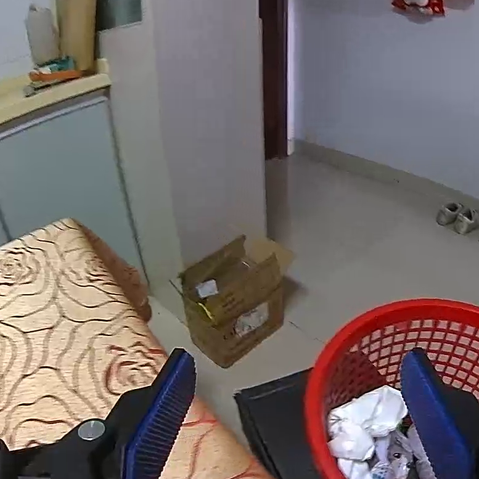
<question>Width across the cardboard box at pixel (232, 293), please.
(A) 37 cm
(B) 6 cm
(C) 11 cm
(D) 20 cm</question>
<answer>(A) 37 cm</answer>
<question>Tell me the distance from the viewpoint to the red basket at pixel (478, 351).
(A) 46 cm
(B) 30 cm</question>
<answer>(B) 30 cm</answer>
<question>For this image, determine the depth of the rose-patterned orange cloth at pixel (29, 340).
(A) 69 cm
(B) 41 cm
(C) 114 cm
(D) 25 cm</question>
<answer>(D) 25 cm</answer>
